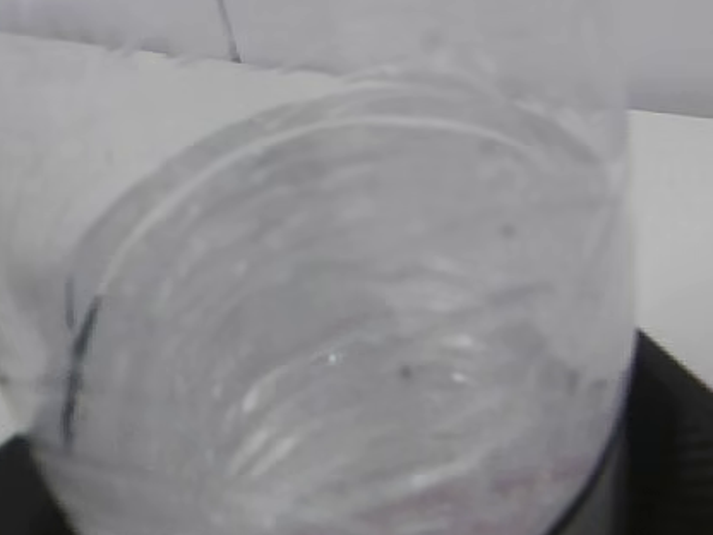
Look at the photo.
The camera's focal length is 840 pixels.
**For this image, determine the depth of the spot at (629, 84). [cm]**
38.9 centimetres

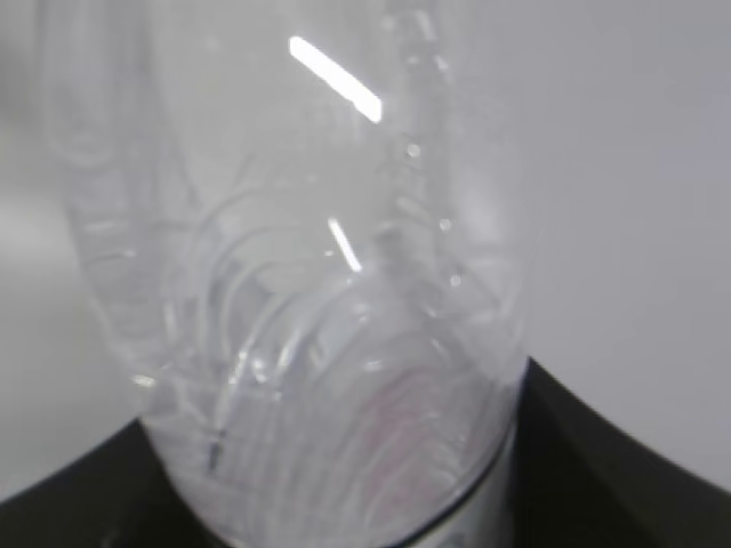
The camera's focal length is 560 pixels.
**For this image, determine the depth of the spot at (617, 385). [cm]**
28.0 centimetres

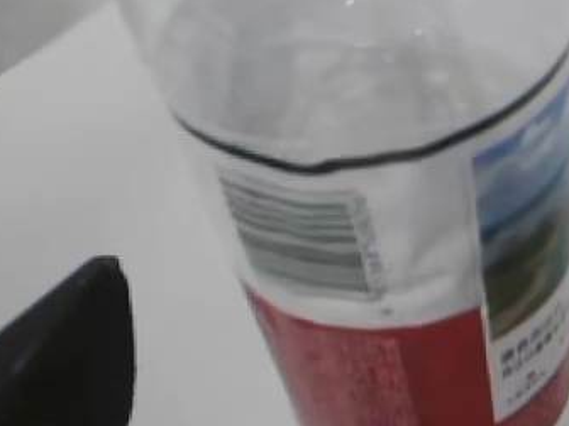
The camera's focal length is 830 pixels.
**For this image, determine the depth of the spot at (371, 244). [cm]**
11.4 centimetres

